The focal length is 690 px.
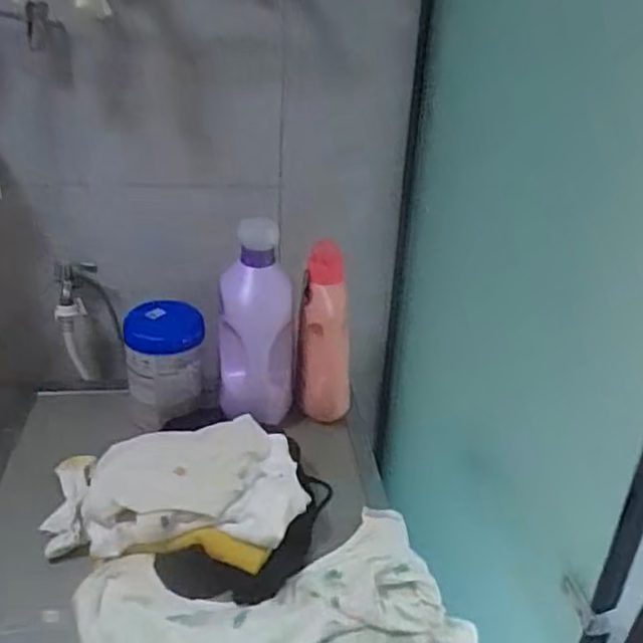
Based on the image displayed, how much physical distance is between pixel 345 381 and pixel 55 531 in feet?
1.618

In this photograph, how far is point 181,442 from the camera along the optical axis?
39.11 inches

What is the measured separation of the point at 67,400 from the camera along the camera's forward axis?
4.015 ft

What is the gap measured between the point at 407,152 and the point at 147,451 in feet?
2.155

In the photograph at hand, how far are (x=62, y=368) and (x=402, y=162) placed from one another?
0.710 meters

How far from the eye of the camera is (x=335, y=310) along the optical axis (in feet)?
3.826

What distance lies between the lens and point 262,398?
3.786ft

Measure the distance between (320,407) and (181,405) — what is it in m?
0.235

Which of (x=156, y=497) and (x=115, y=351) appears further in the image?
(x=115, y=351)

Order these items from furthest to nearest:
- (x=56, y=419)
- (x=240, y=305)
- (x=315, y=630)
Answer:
(x=56, y=419) > (x=240, y=305) > (x=315, y=630)

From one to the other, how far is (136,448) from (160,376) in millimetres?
150

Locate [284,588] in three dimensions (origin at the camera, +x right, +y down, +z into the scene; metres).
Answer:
(-0.045, 0.325, 0.838)

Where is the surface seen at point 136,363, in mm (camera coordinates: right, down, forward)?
(-297, 67, 1100)

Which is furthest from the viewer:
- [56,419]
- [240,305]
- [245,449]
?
[56,419]

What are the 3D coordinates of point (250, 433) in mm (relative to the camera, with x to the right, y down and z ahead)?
(-105, 166, 1019)

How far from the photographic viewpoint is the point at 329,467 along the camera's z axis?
3.962ft

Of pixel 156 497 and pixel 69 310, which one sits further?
pixel 69 310

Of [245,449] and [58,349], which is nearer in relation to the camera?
[245,449]

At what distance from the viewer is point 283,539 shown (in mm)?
867

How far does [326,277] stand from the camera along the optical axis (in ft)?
3.592

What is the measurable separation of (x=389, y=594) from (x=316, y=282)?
0.487 m

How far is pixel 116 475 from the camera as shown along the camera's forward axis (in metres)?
0.936

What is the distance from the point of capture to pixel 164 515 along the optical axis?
85.9 cm
